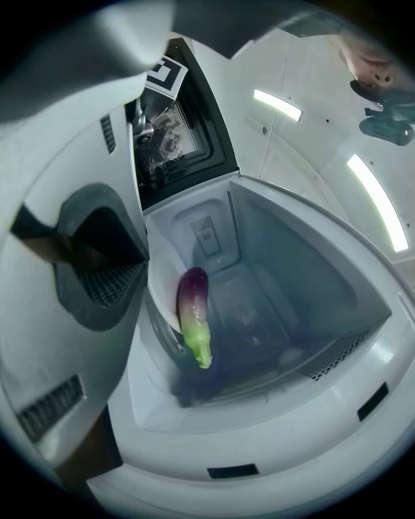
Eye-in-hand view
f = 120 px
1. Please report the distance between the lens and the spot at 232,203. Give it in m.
About 0.244 metres.
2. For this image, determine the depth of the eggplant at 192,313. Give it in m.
About 0.149 metres.
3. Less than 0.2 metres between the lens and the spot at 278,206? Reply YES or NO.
YES.
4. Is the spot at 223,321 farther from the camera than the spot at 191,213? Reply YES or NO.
YES.
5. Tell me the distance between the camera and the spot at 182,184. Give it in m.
About 0.209 metres.
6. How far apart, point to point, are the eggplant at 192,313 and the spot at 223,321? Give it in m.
About 0.200 metres.
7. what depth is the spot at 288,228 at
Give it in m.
About 0.118 metres.
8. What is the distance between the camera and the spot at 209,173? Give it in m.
About 0.206 metres.
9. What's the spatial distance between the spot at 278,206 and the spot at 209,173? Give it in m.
About 0.156 metres.
